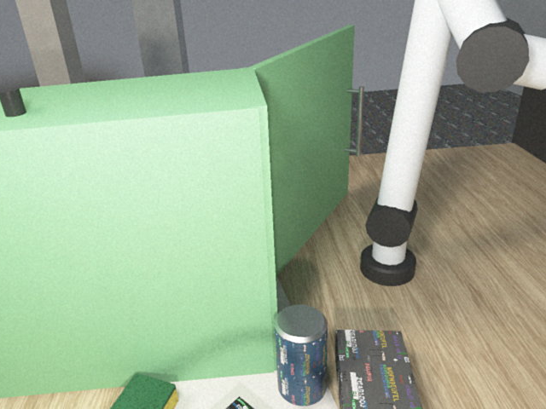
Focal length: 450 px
Measure the cap at [12, 101] to the spot at pixel [402, 231], straight line.
[A] 58.8 cm
[B] 118.1 cm
=> A
Tell me the distance from the camera to the cap at [12, 101].
[A] 47.5 cm
[B] 110.5 cm
[C] 72.5 cm
=> A
I want to know how far the spot at pixel [251, 359] is from the camera.
[A] 219.5 cm
[B] 62.8 cm
[C] 117.4 cm
=> B
Would you say the spot at pixel [20, 142] is behind the can at [301, 354], depth-wise, from the camera's view?
[A] No
[B] Yes
=> A
The spot at pixel [377, 239] is how far from the camera?
[A] 9.2 cm
[B] 18.7 cm
[C] 38.1 cm
[D] 77.7 cm
=> D
Next: the spot at pixel [402, 231] or the spot at pixel [2, 381], which is closer to the camera?
[A] the spot at pixel [2, 381]
[B] the spot at pixel [402, 231]
=> A
Need depth of the spot at pixel [354, 404] from the camera.
[A] 82.0 cm
[B] 53.5 cm
=> B
What distance separates the can at [301, 354] from the spot at pixel [2, 381]?
[A] 9.6 cm
[B] 15.7 cm
[C] 25.5 cm
[D] 41.6 cm
=> D
